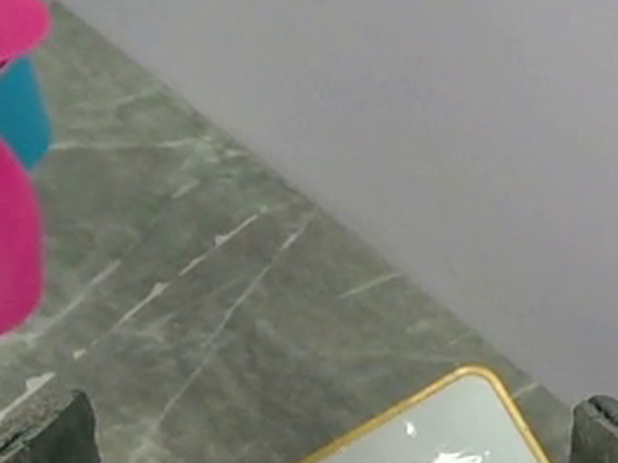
Can you tell how far pixel (408, 174) is from the camera, in mm? Digits only.
=> 726
Measure pixel (342, 155) to pixel (504, 426), straight line. (Unit: mm) Digits only.
=> 291
At what distance from the camera does pixel (125, 370) appear, in mm? Digits only.
=> 683
What's the distance to pixel (342, 155) from the camera position, in mm? Digits only.
=> 765
